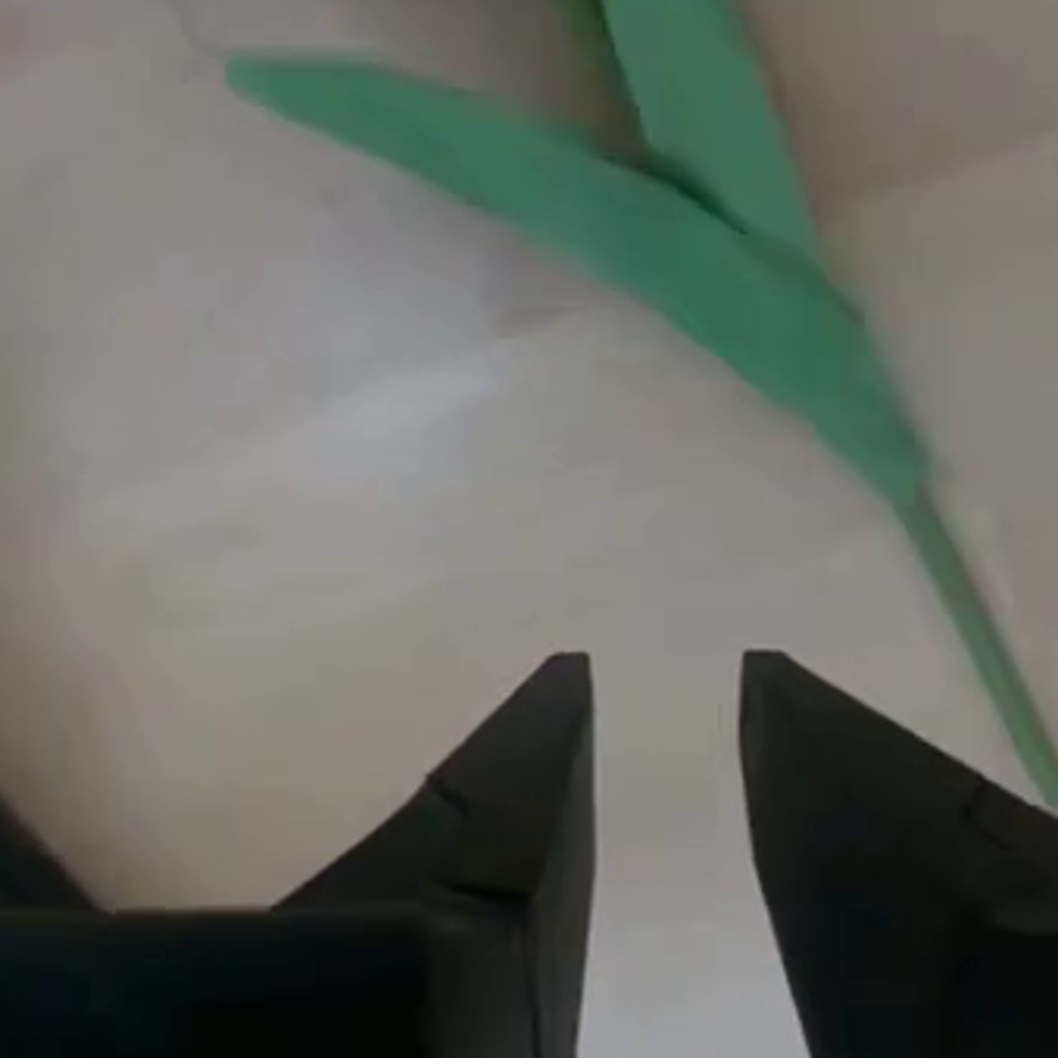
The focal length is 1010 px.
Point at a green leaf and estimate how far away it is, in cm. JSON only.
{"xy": [734, 288], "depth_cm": 13.5}
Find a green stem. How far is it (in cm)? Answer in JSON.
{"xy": [990, 656], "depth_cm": 15.9}
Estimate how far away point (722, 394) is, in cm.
14.4
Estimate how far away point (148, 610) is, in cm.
18.3
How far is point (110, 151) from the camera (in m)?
0.140
